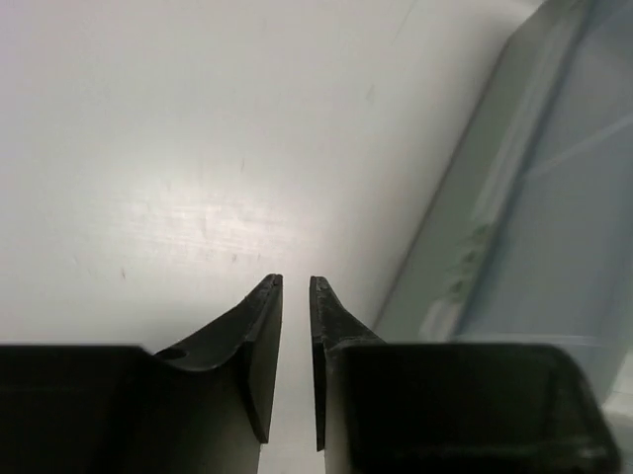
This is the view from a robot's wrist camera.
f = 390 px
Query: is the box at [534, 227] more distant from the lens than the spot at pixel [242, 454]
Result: yes
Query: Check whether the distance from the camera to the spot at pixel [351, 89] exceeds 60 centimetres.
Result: no
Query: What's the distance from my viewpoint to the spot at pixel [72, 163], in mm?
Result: 260 millimetres
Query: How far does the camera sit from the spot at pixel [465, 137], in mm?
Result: 360 millimetres
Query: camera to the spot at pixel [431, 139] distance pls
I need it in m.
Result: 0.357 metres
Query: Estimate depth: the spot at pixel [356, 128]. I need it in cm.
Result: 33.3 centimetres
